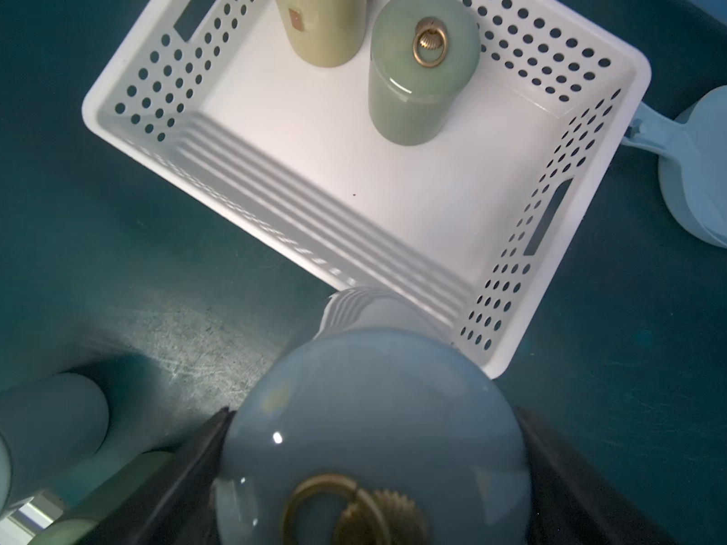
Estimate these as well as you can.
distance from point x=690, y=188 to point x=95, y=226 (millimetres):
572
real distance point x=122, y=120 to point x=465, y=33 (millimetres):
256
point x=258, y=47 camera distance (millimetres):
292
